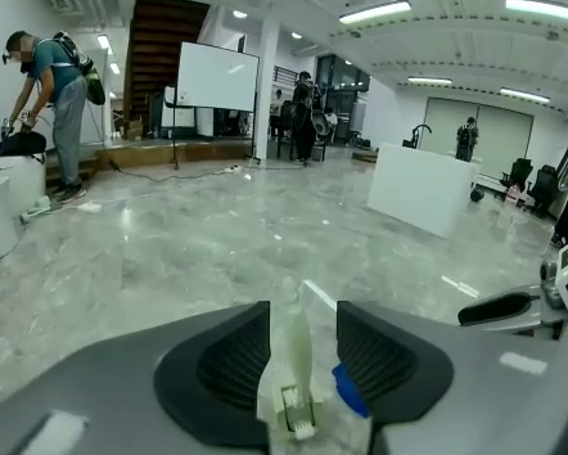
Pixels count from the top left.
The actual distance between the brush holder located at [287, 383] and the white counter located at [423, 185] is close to 1.41m.
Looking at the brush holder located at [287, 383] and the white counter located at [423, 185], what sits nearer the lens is the brush holder.
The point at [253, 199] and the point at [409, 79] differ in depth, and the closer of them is the point at [253, 199].
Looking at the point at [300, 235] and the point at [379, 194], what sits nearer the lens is the point at [300, 235].
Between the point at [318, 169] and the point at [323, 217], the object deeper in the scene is the point at [318, 169].
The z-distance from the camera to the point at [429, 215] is 1.17m.
